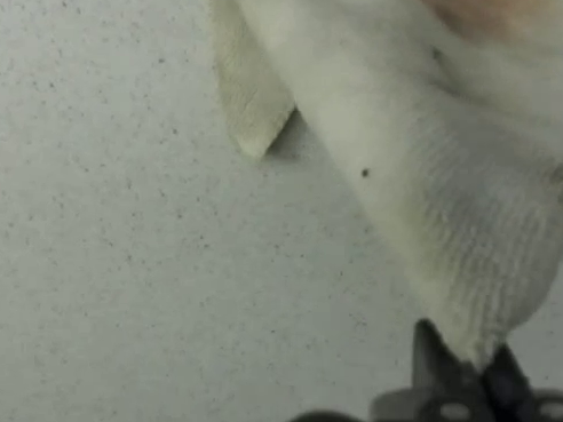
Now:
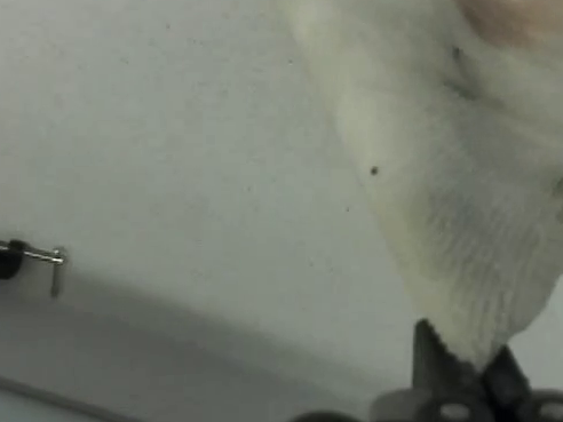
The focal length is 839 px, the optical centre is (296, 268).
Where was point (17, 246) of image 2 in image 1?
out of view
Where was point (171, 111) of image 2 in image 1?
hidden
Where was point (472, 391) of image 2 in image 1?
on the gripper
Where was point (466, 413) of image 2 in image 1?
on the gripper
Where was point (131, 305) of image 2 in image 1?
out of view
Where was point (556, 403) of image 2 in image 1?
on the gripper
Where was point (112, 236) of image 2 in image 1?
out of view
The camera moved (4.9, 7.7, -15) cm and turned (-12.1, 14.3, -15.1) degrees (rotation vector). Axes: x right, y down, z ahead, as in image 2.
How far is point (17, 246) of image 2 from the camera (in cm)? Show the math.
Match in image 1: out of view, so can't triangulate
Depth: about 69.6 cm
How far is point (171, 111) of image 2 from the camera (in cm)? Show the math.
Match in image 1: hidden, so can't triangulate
Depth: about 61.2 cm
